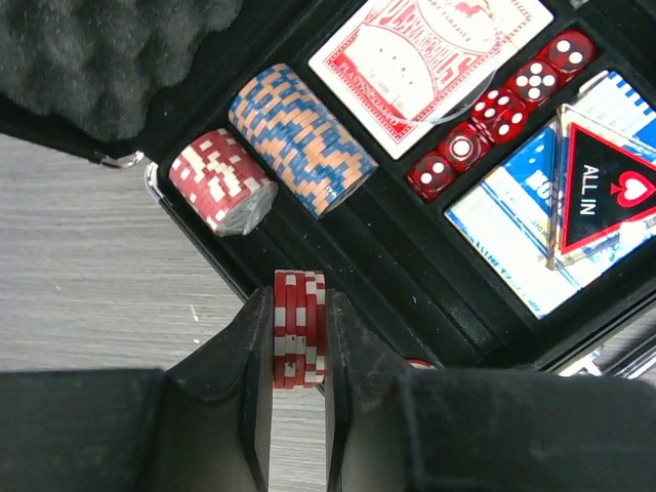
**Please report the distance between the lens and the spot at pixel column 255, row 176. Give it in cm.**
21.3

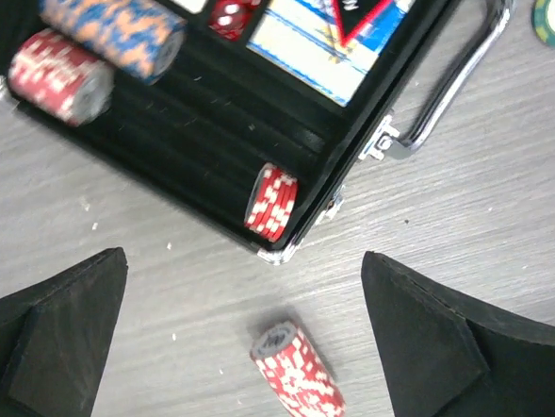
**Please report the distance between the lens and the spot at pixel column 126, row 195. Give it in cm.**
27.9

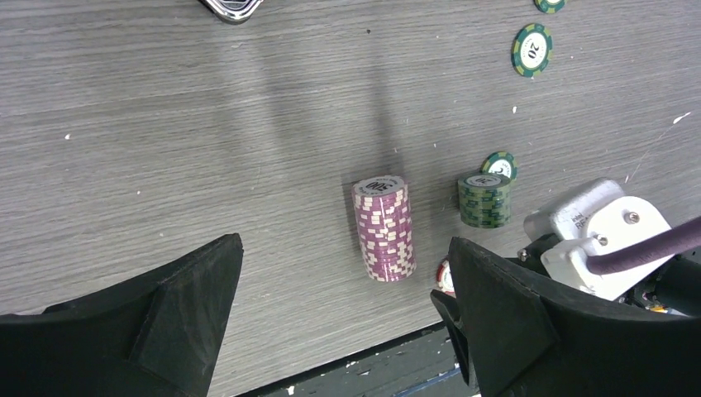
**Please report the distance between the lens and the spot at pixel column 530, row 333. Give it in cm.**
8.3

